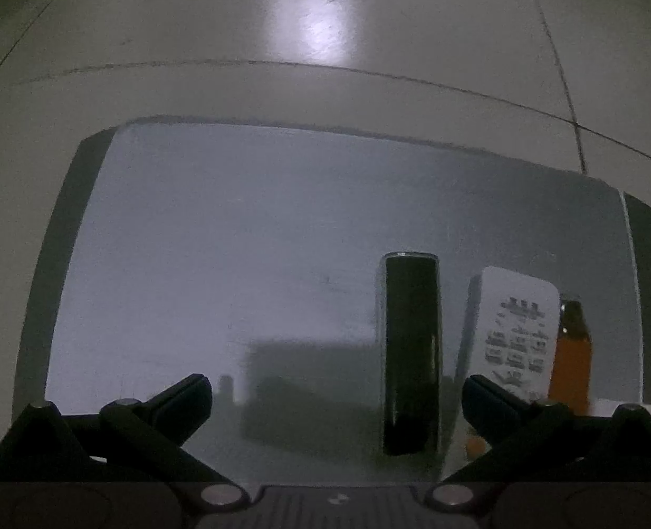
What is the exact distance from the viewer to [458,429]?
0.162 m

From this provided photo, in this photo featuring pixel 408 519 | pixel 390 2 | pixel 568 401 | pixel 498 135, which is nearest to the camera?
pixel 408 519

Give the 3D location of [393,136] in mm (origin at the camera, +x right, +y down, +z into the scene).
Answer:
(44, -84, 243)

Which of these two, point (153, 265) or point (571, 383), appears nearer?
point (571, 383)

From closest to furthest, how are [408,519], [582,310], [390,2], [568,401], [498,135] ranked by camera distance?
1. [408,519]
2. [568,401]
3. [582,310]
4. [498,135]
5. [390,2]

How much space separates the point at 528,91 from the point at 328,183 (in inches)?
7.62

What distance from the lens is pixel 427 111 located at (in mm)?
254

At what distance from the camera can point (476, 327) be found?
0.576ft

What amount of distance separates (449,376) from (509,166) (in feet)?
0.470

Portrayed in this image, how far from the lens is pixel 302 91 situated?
260mm

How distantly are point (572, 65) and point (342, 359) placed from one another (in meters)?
0.342

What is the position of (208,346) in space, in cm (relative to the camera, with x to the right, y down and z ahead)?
(-6.1, 4.2, 19.2)

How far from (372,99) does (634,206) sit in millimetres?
214

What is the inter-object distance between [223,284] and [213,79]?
16.7cm

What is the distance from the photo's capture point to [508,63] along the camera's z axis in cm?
27.6

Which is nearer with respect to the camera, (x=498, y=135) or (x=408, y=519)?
(x=408, y=519)

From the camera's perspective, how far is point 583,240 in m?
0.212

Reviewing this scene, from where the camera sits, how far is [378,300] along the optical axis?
199mm

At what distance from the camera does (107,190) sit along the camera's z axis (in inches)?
8.87

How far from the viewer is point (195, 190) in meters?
0.223

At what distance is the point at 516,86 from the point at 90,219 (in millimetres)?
330

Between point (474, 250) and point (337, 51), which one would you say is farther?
point (337, 51)

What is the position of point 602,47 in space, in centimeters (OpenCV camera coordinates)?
(30.1, -24.4, 29.9)
